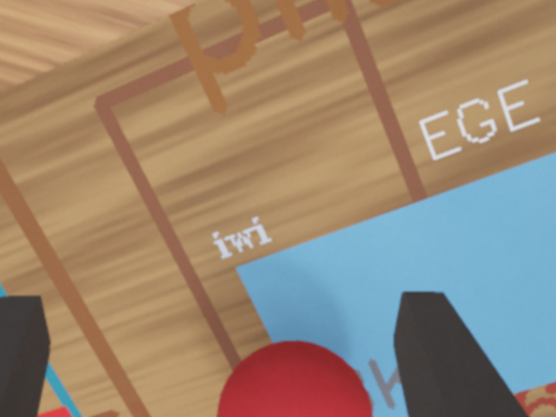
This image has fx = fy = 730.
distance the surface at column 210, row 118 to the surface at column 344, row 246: 4.8cm
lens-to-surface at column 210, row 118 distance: 17.8cm
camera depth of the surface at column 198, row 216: 18.8cm
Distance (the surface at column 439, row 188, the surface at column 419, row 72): 3.0cm
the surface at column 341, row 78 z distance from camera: 17.3cm
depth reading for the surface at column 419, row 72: 17.1cm
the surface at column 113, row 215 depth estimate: 18.9cm
